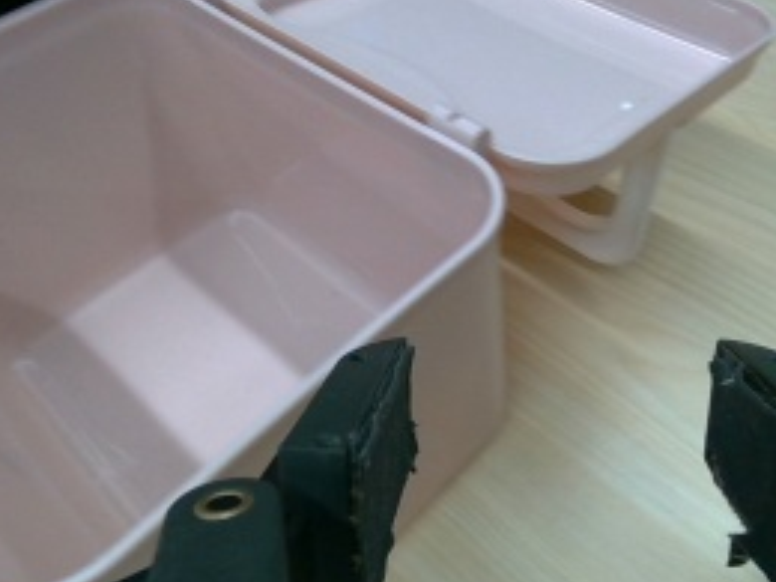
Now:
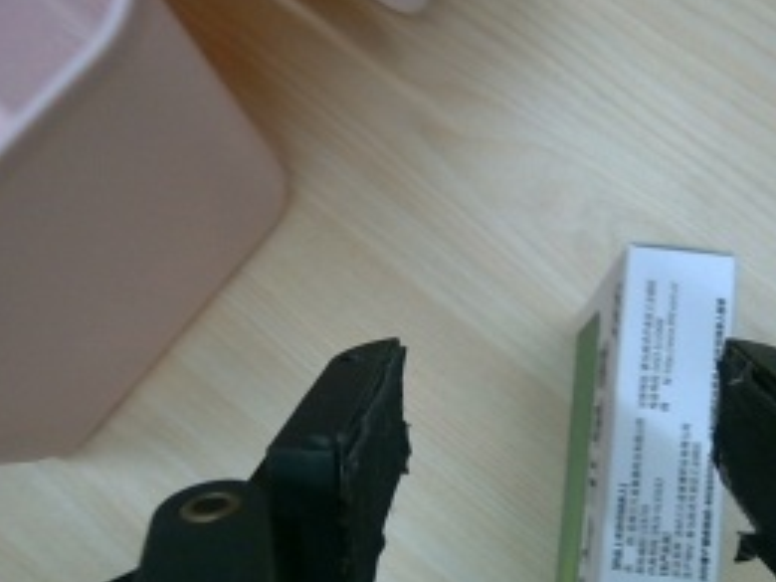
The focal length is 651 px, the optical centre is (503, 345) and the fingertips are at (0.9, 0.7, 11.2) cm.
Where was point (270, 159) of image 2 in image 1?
[503, 376]
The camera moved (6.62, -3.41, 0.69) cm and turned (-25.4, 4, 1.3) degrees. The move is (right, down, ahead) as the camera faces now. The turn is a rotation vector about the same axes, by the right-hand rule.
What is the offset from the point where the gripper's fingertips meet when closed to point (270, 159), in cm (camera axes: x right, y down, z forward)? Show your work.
Same point in image 1: (503, 376)
Lens distortion: small
Without the rotation = (503, 376) rotated by (25.4, -4, -1.3) degrees = (452, 73)
Shift in x = 452 - 270 = 182 px
Pixels from centre = 452 - 503 = -51 px
Depth = (focal length × move right - pixels from centre × move ahead) / shift = (651 × 6.62 - (-51) × 0.69) / 182 = (4309.62 - (-35.19)) / 182 = 4344.81 / 182 = 23.9 cm
Right of the camera = (x - centre x) × depth / focal length = (270 - 503) × 23.9 / 651 = -8.6 cm
Down from the camera = (y - centre y) × depth / focal length = (159 - 345) × 23.9 / 651 = -6.8 cm
Offset = (right, down, depth) - fingertips = (-8.6, -6.8, 23.9) - (0.9, 0.7, 11.2) = (-9.5, -7.5, 12.7) cm
Between the fingers? no
